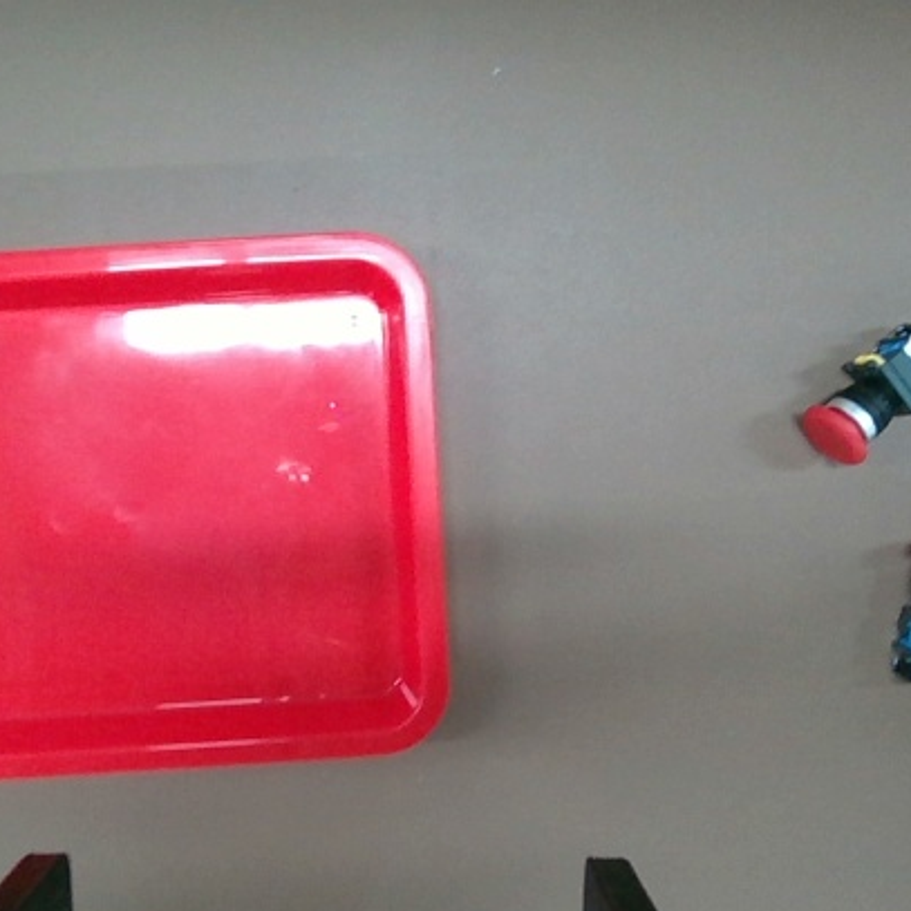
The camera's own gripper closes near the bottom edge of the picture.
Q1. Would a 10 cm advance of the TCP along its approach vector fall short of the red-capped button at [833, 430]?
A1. yes

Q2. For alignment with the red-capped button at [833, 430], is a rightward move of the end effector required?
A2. yes

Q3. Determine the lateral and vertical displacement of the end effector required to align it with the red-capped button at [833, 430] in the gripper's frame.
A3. right by 23.8 cm, up by 9.7 cm

